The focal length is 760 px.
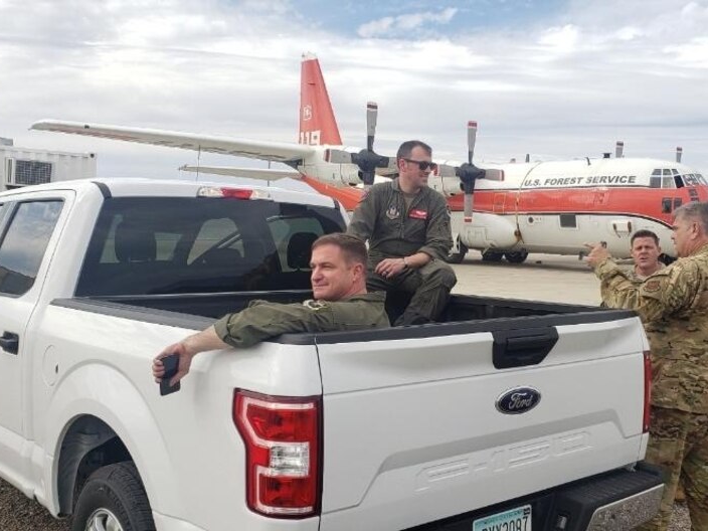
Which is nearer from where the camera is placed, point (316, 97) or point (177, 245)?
point (177, 245)

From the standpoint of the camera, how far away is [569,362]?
273 centimetres

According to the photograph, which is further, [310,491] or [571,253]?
[571,253]

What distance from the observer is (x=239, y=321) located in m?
2.19

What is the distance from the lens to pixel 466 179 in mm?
27493

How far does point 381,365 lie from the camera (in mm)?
2199

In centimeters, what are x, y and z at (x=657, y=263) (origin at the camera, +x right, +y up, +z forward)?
(190, 1, 467)

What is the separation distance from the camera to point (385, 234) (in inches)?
185

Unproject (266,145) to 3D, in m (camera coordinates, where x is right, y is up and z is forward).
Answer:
(-3.09, 4.25, 27.20)

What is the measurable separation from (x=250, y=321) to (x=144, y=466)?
0.69 metres

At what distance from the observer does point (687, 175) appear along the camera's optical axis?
21896 millimetres

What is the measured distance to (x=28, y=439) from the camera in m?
3.33

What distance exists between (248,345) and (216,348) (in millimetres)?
125

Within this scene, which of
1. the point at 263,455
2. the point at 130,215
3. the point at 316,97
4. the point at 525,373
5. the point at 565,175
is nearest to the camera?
the point at 263,455

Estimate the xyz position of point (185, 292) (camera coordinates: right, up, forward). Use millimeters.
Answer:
(-852, -135, 3938)

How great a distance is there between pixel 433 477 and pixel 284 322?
67 centimetres

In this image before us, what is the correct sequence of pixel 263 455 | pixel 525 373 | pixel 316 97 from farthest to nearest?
pixel 316 97 > pixel 525 373 > pixel 263 455

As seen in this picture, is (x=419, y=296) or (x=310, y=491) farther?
(x=419, y=296)

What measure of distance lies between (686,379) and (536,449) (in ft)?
4.60

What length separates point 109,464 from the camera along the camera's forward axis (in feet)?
10.1

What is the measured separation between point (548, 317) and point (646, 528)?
157cm

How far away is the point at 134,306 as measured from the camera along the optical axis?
3347mm

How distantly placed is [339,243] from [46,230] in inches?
64.4
